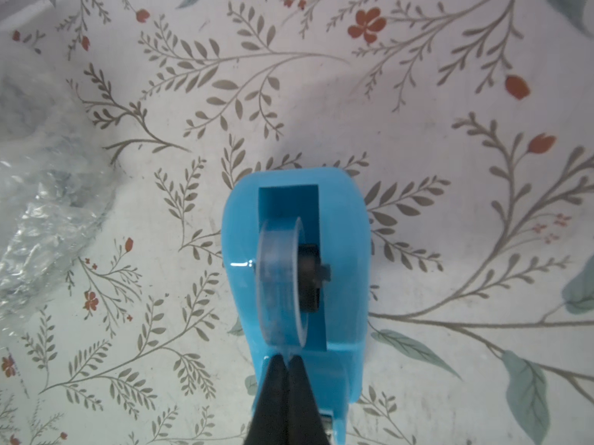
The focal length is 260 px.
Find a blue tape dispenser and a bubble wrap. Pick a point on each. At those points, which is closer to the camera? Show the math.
Blue tape dispenser: at (295, 221), depth ~ 8.9 cm
Bubble wrap: at (19, 179), depth ~ 11.1 cm
Comparison: 8.9 < 11.1
Closer: blue tape dispenser
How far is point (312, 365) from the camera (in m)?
0.108
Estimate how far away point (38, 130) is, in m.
0.121
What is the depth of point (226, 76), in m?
0.136
